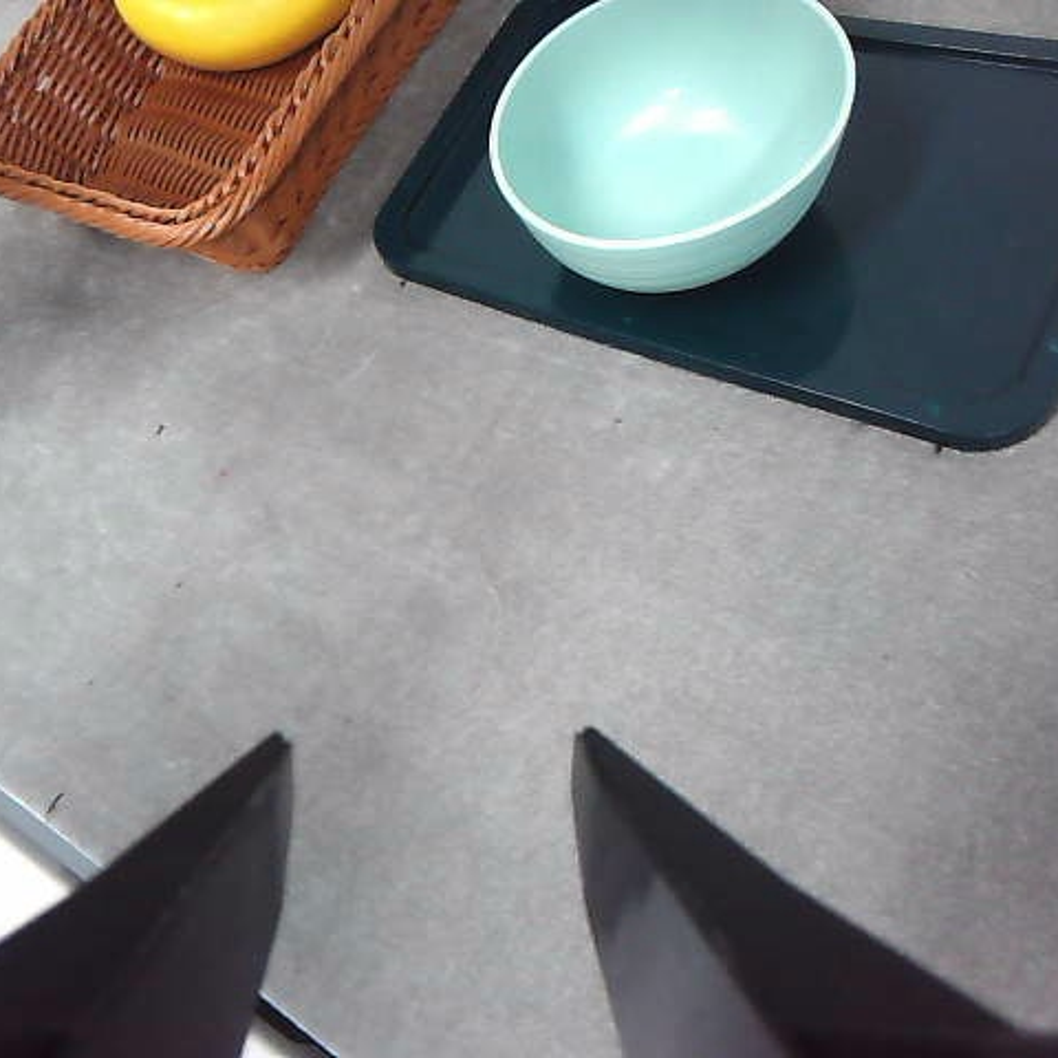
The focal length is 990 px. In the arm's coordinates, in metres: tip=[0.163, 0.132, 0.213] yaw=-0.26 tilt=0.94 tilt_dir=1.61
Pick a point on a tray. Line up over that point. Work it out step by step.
Tray: pixel (940, 285)
Where the gripper would land: (682, 948)
Error right in the image ≈ 0.110 m
Error up in the image ≈ 0.201 m
Image right, in the arm's axes = (cos(yaw), sin(yaw)) = (cos(-0.26), sin(-0.26)) = (0.966, -0.257)
Image up, in the arm's axes = (-sin(yaw), cos(yaw)) = (0.257, 0.966)
Move = error right * image right + error up * image up = 0.110 * (0.966, -0.257) + 0.201 * (0.257, 0.966) = (0.158, 0.166) m
Target = tip + move = (0.163, 0.132) + (0.158, 0.166) = (0.321, 0.298) m
Distance to move = sqrt(0.158^2 + 0.166^2) = 0.229 m
Already lined up (within 0.02 m)? 0.229 >= 0.02, so no
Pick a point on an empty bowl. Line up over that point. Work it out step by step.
Empty bowl: pixel (673, 135)
Where the gripper would land: (682, 948)
Error right in the image ≈ 0.034 m
Error up in the image ≈ 0.288 m
Image right, in the arm's axes = (cos(yaw), sin(yaw)) = (cos(-0.26), sin(-0.26)) = (0.966, -0.257)
Image up, in the arm's axes = (-sin(yaw), cos(yaw)) = (0.257, 0.966)
Move = error right * image right + error up * image up = 0.034 * (0.966, -0.257) + 0.288 * (0.257, 0.966) = (0.107, 0.269) m
Target = tip + move = (0.163, 0.132) + (0.107, 0.269) = (0.270, 0.401) m
Distance to move = sqrt(0.107^2 + 0.269^2) = 0.289 m
Already lined up (within 0.02 m)? 0.289 >= 0.02, so no
